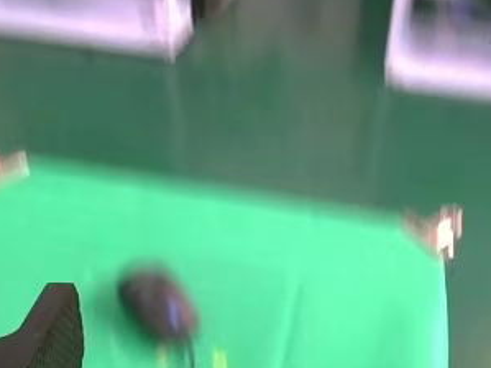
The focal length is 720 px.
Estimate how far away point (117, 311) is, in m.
0.672
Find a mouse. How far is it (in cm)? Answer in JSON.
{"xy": [153, 296], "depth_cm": 65.5}
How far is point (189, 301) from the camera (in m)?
0.678
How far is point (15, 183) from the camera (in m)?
0.797
